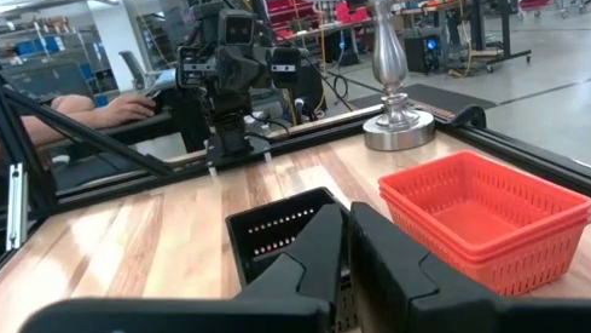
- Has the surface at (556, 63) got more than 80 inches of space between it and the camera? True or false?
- True
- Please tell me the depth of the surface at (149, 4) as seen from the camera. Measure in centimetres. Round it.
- 414 centimetres
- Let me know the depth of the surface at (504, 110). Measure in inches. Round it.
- 131 inches
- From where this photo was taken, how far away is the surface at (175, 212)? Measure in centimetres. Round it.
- 66 centimetres
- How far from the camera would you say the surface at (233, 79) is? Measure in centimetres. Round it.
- 57 centimetres
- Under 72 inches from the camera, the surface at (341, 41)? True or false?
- False
